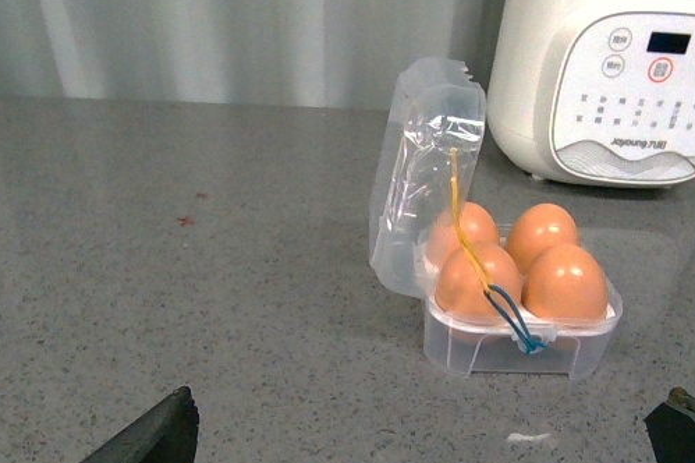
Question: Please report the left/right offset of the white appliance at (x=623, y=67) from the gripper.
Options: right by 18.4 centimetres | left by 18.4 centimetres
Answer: right by 18.4 centimetres

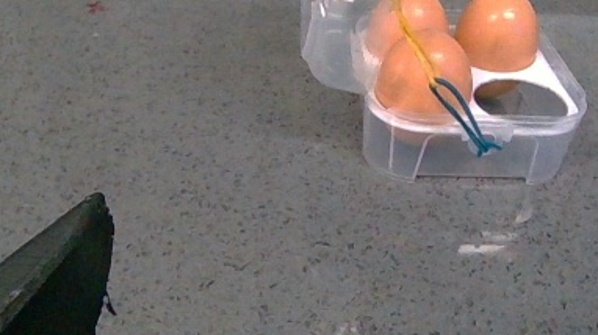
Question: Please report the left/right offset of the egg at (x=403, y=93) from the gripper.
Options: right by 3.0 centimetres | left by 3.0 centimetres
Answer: right by 3.0 centimetres

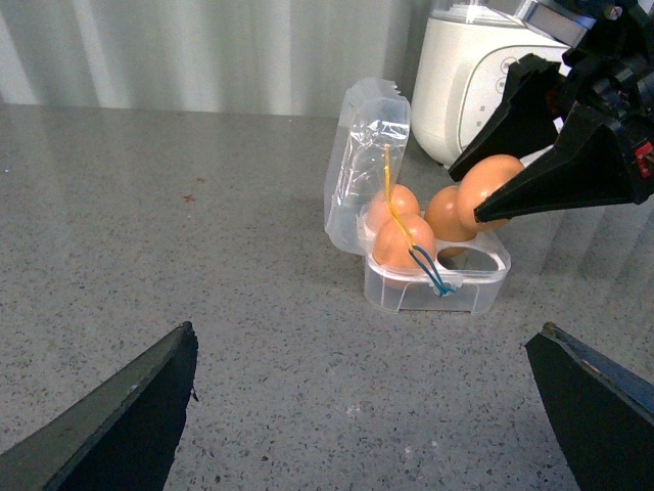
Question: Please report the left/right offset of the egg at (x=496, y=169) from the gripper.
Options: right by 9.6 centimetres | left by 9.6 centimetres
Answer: right by 9.6 centimetres

